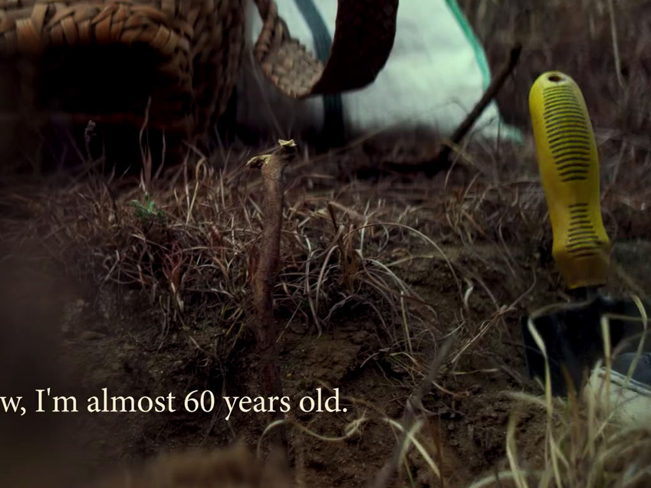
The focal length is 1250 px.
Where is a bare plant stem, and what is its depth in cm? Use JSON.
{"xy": [269, 276], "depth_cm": 66.5}
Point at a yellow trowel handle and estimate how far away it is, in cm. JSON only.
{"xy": [570, 178], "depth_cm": 73.9}
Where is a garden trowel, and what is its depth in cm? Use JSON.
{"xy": [578, 249], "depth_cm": 73.0}
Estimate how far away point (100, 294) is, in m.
0.824
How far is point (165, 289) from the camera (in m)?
0.819
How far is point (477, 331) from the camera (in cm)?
80.6
